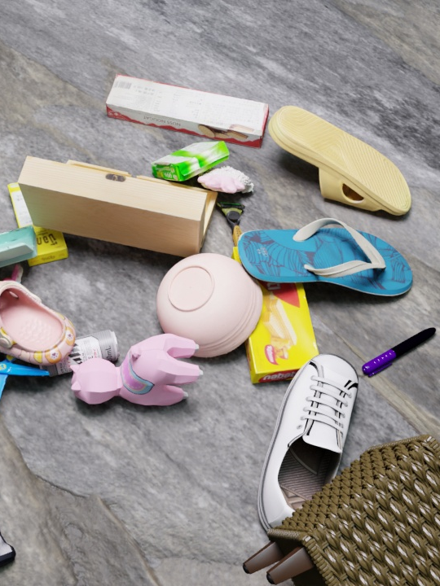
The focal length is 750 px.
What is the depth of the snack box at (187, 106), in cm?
128.5
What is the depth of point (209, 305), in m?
0.981
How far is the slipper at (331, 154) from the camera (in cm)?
120.2
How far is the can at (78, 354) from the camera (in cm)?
101.2
